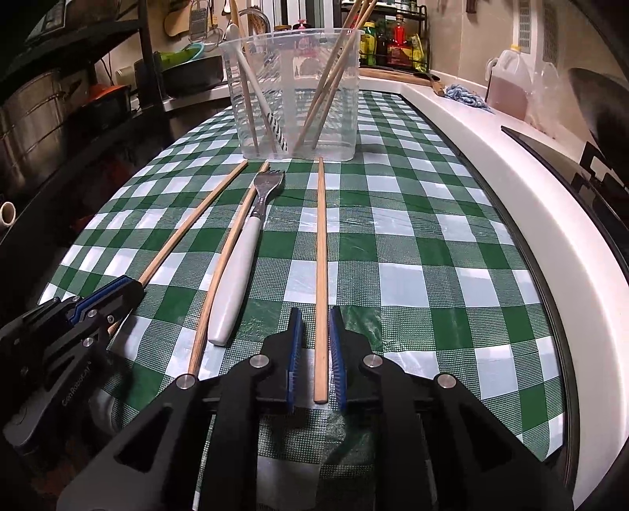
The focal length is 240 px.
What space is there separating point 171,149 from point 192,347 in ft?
1.24

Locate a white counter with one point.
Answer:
(523,204)

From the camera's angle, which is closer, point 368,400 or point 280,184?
point 368,400

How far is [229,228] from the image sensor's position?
184 millimetres

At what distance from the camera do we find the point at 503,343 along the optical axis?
0.355 feet

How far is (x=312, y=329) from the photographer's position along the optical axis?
127 mm

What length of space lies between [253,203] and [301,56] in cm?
15.7

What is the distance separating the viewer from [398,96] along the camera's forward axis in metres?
0.56

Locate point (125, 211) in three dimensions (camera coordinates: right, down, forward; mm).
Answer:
(-223, -55, 219)

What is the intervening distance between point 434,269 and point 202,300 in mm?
154

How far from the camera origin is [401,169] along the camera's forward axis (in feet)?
0.80

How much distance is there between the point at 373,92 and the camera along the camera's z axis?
0.57 meters

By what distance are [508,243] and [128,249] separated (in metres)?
0.34

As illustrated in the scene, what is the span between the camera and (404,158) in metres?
0.26

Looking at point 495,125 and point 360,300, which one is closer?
point 360,300

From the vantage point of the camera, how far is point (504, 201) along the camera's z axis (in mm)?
170

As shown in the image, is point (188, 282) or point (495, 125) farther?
point (495, 125)

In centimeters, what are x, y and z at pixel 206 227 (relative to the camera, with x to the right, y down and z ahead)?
(-9.0, -2.6, 18.8)
